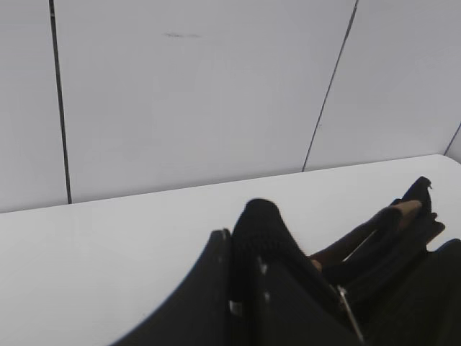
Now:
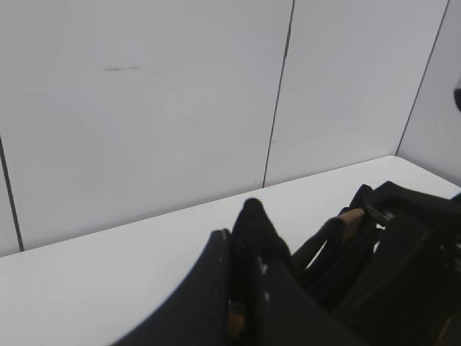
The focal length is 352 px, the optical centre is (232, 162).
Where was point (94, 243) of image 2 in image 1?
[136, 204]
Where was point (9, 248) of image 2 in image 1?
[59, 199]
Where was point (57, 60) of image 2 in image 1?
[122, 21]
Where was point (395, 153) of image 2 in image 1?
[444, 153]
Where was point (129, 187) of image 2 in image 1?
[174, 154]
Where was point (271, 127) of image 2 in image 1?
[320, 111]
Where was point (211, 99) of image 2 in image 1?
[264, 76]
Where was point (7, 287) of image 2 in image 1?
[55, 235]
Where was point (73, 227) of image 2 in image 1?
[118, 187]
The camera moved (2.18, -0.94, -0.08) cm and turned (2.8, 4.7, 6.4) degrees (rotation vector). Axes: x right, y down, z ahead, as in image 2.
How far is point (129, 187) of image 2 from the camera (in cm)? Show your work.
Match in image 1: (174, 154)
Lens distortion: small
With the camera's turn undone = (174, 154) rotated by (-2.8, -4.7, -6.4) degrees = (144, 179)
Parallax in x = 144 - 129 = 15 px
Pixels from centre = 144 - 232 = -88 px
Depth = (focal length · move right - pixels from centre · move ahead) / parallax = (352 · 2.18 - (-88) · (-0.08)) / 15 = (767.36 - 7.04) / 15 = 760.32 / 15 = 50.7 cm
